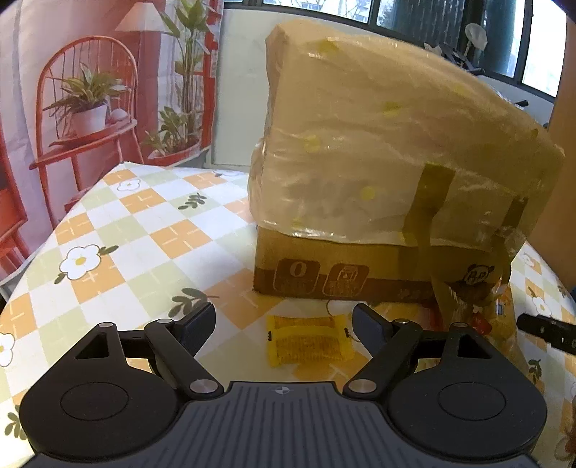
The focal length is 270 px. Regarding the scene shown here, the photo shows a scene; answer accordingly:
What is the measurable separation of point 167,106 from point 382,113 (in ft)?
3.604

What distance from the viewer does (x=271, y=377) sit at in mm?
188

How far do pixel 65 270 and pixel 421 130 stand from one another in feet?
1.148

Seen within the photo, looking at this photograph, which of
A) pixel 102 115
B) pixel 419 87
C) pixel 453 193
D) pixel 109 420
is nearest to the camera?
pixel 109 420

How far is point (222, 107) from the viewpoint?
1.398 m

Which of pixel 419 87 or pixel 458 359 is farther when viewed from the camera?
pixel 419 87

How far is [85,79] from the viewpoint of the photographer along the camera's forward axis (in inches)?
20.94

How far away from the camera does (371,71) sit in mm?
122

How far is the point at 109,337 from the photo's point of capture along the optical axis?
0.076m

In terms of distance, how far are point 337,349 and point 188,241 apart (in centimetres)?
19.6

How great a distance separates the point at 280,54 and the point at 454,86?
10.9 centimetres

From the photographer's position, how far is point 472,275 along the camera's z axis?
24.0 centimetres

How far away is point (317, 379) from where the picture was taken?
191 mm

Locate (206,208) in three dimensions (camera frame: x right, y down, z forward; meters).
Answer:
(-0.106, -0.048, 0.344)

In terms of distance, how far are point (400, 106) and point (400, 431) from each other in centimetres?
15.8

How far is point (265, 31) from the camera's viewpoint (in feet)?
3.762

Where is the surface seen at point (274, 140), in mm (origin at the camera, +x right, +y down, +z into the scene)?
(-7, -63, 154)

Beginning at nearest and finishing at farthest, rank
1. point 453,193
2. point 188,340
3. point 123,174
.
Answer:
point 188,340 < point 453,193 < point 123,174

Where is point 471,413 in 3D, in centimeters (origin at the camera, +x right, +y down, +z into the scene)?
(4.3, 3.9, 4.2)

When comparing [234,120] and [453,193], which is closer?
[453,193]

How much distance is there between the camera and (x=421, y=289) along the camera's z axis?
0.247m

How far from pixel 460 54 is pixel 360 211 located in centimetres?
164.2
